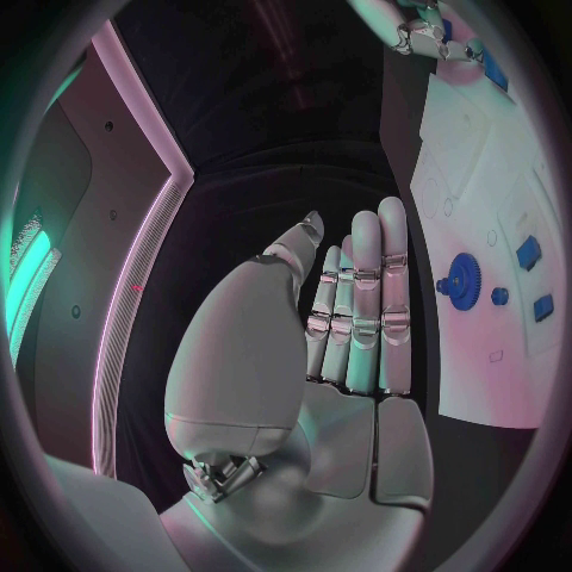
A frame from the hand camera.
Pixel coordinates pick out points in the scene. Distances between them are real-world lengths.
- the point at [292, 160] → the point at [354, 143] length: 17.0 inches
- the point at [160, 340] z distance from camera: 31.7 inches
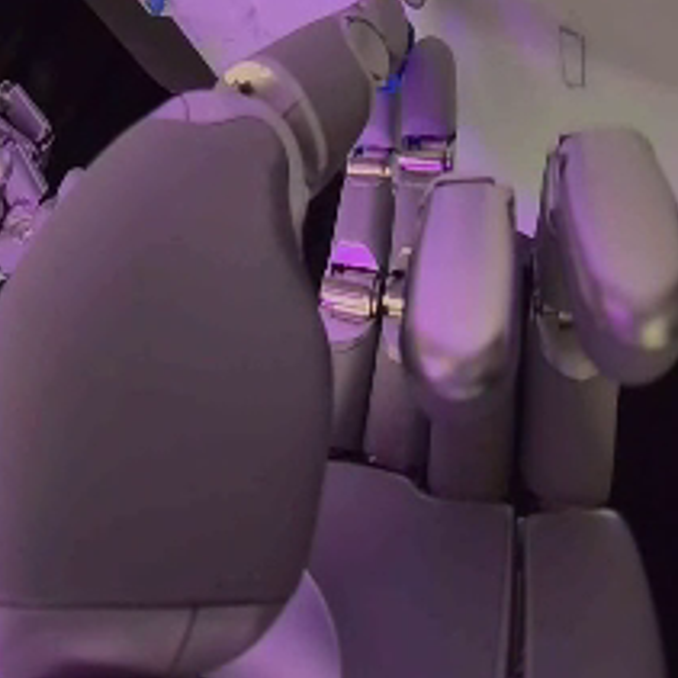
- the point at [445, 14] → the point at [249, 24] length: 5.7 inches
- the point at [570, 49] z distance from camera: 4.3 inches
